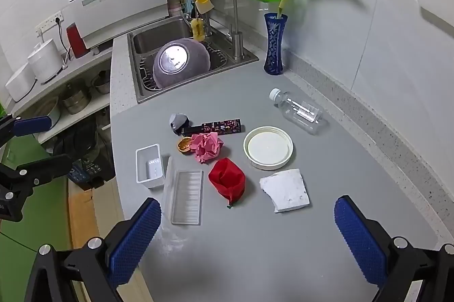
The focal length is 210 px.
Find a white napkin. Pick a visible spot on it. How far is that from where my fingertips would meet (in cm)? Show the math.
Where the fingertips would meet: at (247, 199), depth ≈ 12.9 cm
White napkin: at (284, 186), depth ≈ 33.8 cm
Forward = object depth - fingertip depth = 33.8 - 12.9 = 20.9 cm
Right of the fingertips ≈ 6.3 cm
Down from the fingertips ≈ 3.9 cm
Distance = sqrt(forward^2 + right^2 + down^2) = sqrt(20.9^2 + 6.3^2 + 3.9^2) = 22.2 cm
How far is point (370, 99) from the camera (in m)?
0.392
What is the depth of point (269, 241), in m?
0.302
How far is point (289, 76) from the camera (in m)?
0.572
